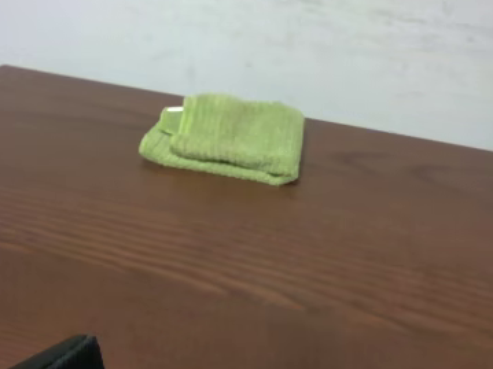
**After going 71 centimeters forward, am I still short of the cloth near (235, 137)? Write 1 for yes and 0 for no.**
0

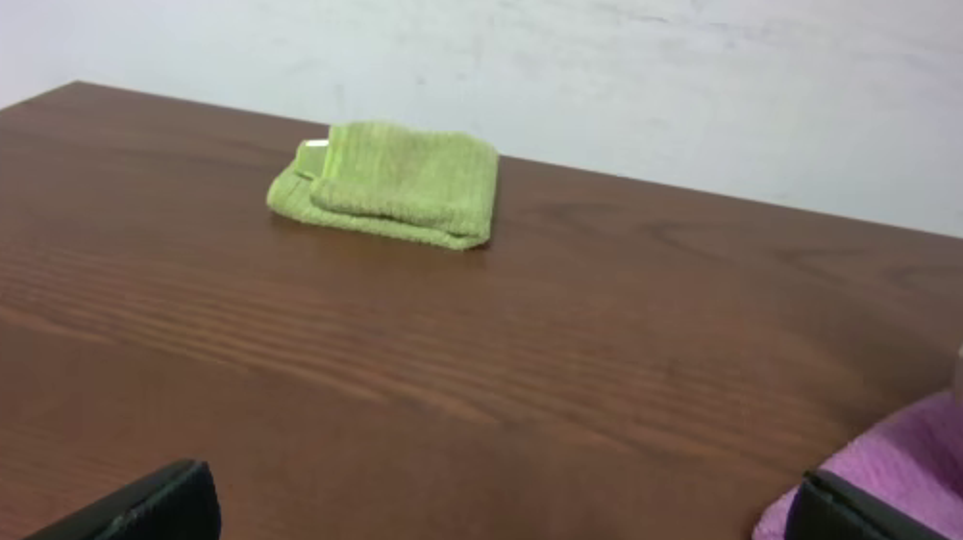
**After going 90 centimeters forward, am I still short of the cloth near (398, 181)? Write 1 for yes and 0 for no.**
0

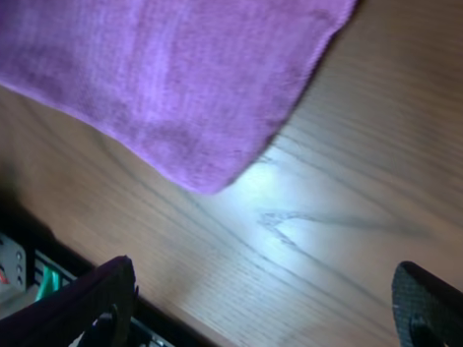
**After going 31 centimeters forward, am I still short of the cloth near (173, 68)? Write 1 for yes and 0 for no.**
0

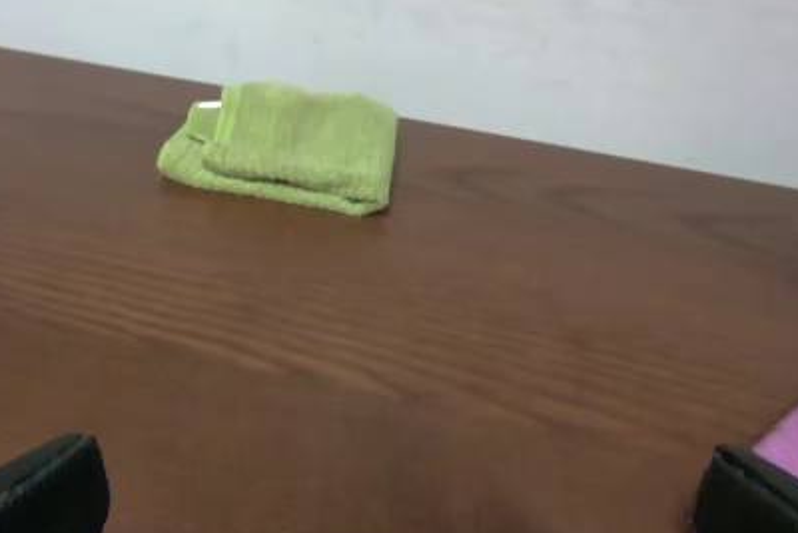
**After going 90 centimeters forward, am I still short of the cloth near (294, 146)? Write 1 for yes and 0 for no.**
0

